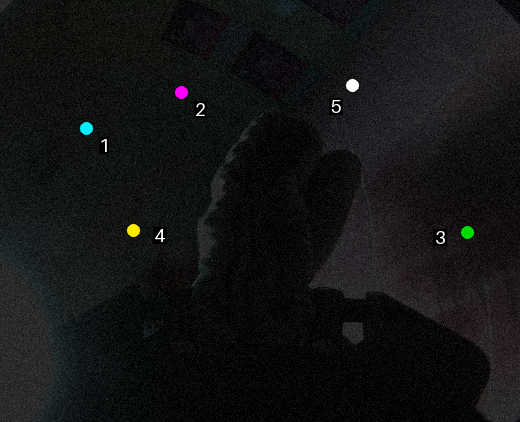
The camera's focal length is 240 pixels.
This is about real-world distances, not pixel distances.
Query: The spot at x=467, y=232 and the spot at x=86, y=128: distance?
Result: 6.6ft
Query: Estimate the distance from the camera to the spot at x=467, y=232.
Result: 0.5ft
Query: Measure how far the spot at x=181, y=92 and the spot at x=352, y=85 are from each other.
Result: 5.2ft
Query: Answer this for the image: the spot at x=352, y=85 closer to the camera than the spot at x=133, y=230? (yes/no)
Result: yes
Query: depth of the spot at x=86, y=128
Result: 4.4ft
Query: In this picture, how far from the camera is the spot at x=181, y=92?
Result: 5.6ft
